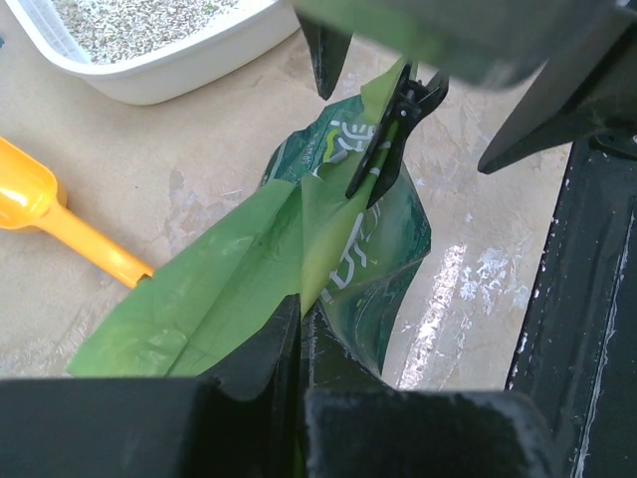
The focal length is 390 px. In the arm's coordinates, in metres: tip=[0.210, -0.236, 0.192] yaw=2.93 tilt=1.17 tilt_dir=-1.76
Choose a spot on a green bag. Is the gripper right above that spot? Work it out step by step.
Green bag: pixel (237, 271)
Spot straight below the gripper: (318, 343)
Gap right in the image ≈ -0.033 m
Gap up in the image ≈ 0.021 m
Image right, in the arm's axes = (cos(yaw), sin(yaw)) = (cos(2.93), sin(2.93)) = (-0.978, 0.210)
Image up, in the arm's axes = (-sin(yaw), cos(yaw)) = (-0.210, -0.978)
Move = gap right * image right + gap up * image up = -0.033 * (-0.978, 0.210) + 0.021 * (-0.210, -0.978) = (0.028, -0.027) m
New position = tip + move = (0.210, -0.236) + (0.028, -0.027) = (0.238, -0.263) m
Length of the move = sqrt(0.028^2 + (-0.027)^2) = 0.039 m
Lined up (within 0.02 m)? 0.039 >= 0.02, so no
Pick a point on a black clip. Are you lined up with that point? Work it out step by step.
Black clip: pixel (414, 102)
Spot straight below the gripper: (318, 343)
Gap right in the image ≈ 0.046 m
Gap up in the image ≈ 0.082 m
Image right, in the arm's axes = (cos(yaw), sin(yaw)) = (cos(2.93), sin(2.93)) = (-0.978, 0.210)
Image up, in the arm's axes = (-sin(yaw), cos(yaw)) = (-0.210, -0.978)
Move = gap right * image right + gap up * image up = 0.046 * (-0.978, 0.210) + 0.082 * (-0.210, -0.978) = (-0.062, -0.071) m
New position = tip + move = (0.210, -0.236) + (-0.062, -0.071) = (0.148, -0.307) m
Length of the move = sqrt((-0.062)^2 + (-0.071)^2) = 0.094 m
Lined up (within 0.02 m)? 0.094 >= 0.02, so no
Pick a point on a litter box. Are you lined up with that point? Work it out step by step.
Litter box: pixel (169, 72)
Spot straight below the gripper: (318, 343)
Gap right in the image ≈ -0.126 m
Gap up in the image ≈ 0.216 m
Image right, in the arm's axes = (cos(yaw), sin(yaw)) = (cos(2.93), sin(2.93)) = (-0.978, 0.210)
Image up, in the arm's axes = (-sin(yaw), cos(yaw)) = (-0.210, -0.978)
Move = gap right * image right + gap up * image up = -0.126 * (-0.978, 0.210) + 0.216 * (-0.210, -0.978) = (0.078, -0.238) m
New position = tip + move = (0.210, -0.236) + (0.078, -0.238) = (0.288, -0.474) m
Length of the move = sqrt(0.078^2 + (-0.238)^2) = 0.250 m
Lined up (within 0.02 m)? 0.250 >= 0.02, so no
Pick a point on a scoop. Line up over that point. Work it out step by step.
Scoop: pixel (32, 194)
Spot straight below the gripper: (318, 343)
Gap right in the image ≈ -0.233 m
Gap up in the image ≈ 0.112 m
Image right, in the arm's axes = (cos(yaw), sin(yaw)) = (cos(2.93), sin(2.93)) = (-0.978, 0.210)
Image up, in the arm's axes = (-sin(yaw), cos(yaw)) = (-0.210, -0.978)
Move = gap right * image right + gap up * image up = -0.233 * (-0.978, 0.210) + 0.112 * (-0.210, -0.978) = (0.204, -0.158) m
New position = tip + move = (0.210, -0.236) + (0.204, -0.158) = (0.414, -0.394) m
Length of the move = sqrt(0.204^2 + (-0.158)^2) = 0.258 m
Lined up before the move (within 0.02 m)? 0.258 >= 0.02, so no
